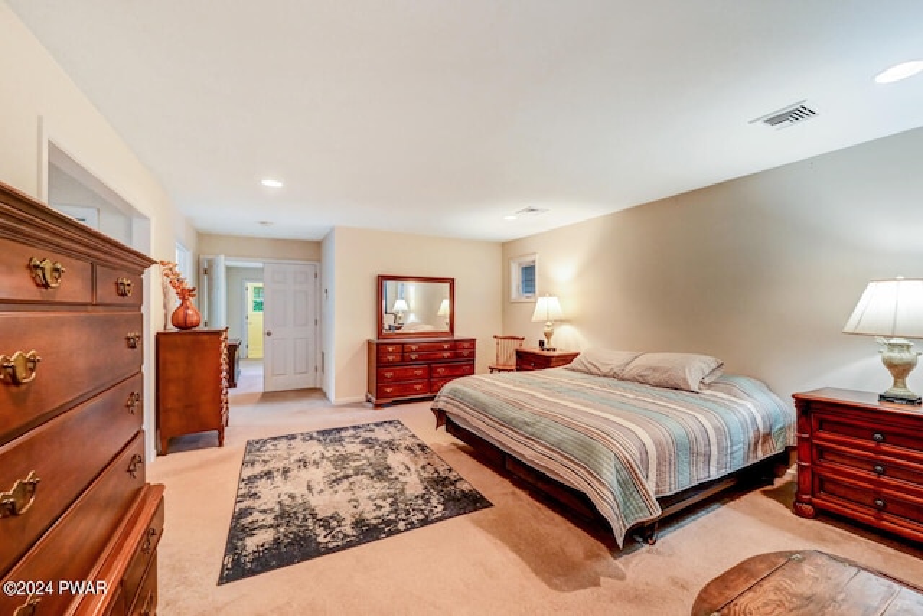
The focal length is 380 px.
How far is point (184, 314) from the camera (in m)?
3.496
